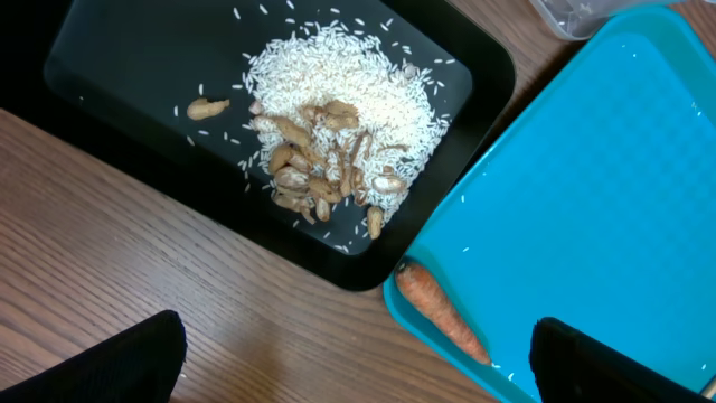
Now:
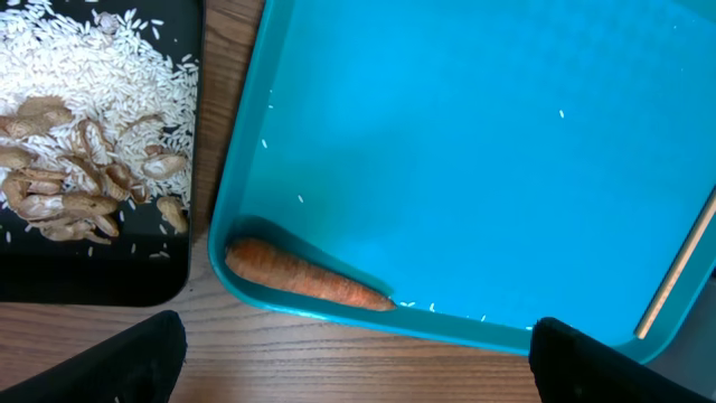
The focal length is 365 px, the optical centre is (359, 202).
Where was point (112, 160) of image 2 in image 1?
[361, 166]
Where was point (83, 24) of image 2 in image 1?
[393, 64]
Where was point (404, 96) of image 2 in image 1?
[572, 206]
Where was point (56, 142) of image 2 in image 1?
[336, 138]
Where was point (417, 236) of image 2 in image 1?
[529, 314]
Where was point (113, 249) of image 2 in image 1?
[313, 229]
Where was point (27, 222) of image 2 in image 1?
[270, 182]
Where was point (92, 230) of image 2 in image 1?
[309, 208]
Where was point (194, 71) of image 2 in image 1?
[445, 126]
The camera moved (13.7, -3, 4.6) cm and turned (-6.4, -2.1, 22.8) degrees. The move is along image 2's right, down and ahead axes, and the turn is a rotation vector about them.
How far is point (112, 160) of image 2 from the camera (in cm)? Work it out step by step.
Same point in image 1: (361, 166)
Lens distortion: small
Corrected for the turn = (361, 166) rotated by (6.4, 2.1, -22.8) degrees = (352, 125)
Disparity in x = 352 - 112 = 240 px
Pixels from centre = 352 - 359 = -7 px
Depth = (focal length × move right - pixels from centre × move ahead) / disparity = (365 × 13.7 - (-7) × 4.6) / 240 = (5000.5 - (-32.2)) / 240 = 5032.7 / 240 = 21.0 cm
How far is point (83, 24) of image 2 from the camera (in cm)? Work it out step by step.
Same point in image 1: (393, 64)
Lens distortion: small
Corrected for the turn = (393, 64) rotated by (6.4, 2.1, -22.8) degrees = (341, 11)
Disparity in x = 341 - 83 = 258 px
Pixels from centre = 341 - 359 = -18 px
Depth = (focal length × move right - pixels from centre × move ahead) / disparity = (365 × 13.7 - (-18) × 4.6) / 258 = (5000.5 - (-82.8)) / 258 = 5083.3 / 258 = 19.7 cm
